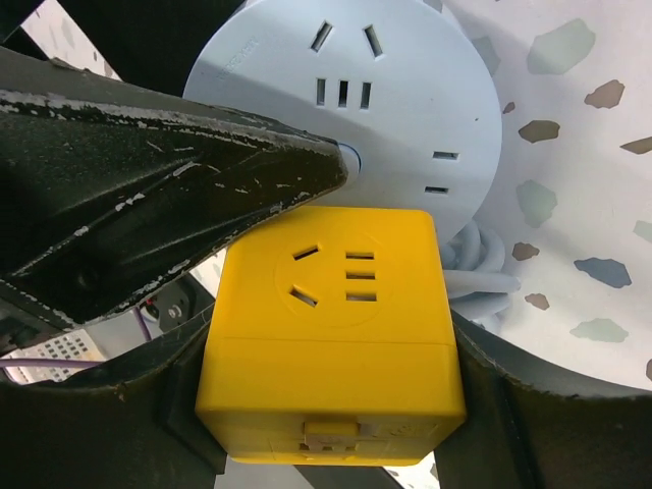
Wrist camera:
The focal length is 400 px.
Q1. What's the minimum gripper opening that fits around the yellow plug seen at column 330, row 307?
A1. 57mm

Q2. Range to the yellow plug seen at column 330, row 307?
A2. 97mm

